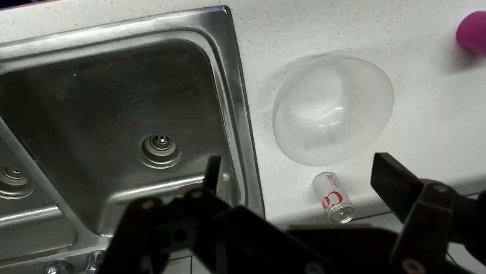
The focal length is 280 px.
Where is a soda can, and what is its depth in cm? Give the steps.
Position in the image: (332, 196)
Opposite edges: (322, 204), (344, 191)
Apparent size = sqrt((344 - 322)^2 + (204 - 191)^2) = 26 px
Actual size: about 5.6 cm
Distance = focal length * actual size / apparent size = 280 * 5.6 / 26 = 60.3 cm
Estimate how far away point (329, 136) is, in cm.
55.2
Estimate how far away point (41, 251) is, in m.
0.667
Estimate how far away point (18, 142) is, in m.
0.488
